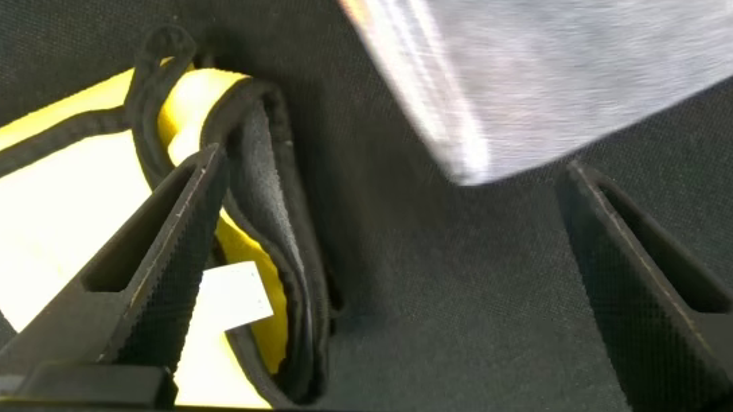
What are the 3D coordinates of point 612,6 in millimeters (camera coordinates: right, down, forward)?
(103, -84, 186)

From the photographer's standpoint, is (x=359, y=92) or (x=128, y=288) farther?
(x=359, y=92)

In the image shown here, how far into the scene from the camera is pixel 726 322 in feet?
0.244

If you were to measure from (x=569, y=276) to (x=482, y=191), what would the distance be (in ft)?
0.208

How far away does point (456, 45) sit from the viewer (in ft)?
0.630

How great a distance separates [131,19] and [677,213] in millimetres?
275

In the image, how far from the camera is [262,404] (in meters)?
0.165

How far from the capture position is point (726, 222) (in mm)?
212

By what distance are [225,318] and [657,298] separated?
139 millimetres

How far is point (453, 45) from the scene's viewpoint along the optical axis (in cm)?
19.2

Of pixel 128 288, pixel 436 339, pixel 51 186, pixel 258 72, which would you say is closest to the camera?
pixel 128 288

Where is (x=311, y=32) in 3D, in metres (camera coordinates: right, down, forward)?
(-0.025, -0.079, 0.199)

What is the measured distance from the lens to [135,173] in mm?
167

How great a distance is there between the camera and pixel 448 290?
226 mm

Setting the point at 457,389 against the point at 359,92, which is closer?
the point at 359,92

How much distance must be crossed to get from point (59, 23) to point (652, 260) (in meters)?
0.253

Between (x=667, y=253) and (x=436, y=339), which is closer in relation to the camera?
(x=667, y=253)

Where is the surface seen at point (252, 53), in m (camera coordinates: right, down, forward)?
(-0.054, -0.071, 0.202)

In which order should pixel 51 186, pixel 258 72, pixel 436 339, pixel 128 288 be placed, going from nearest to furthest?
1. pixel 128 288
2. pixel 51 186
3. pixel 258 72
4. pixel 436 339

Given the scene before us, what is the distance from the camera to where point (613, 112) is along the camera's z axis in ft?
0.644

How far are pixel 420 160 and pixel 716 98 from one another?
134mm

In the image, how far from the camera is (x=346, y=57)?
201mm

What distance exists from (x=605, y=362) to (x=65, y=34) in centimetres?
31.9
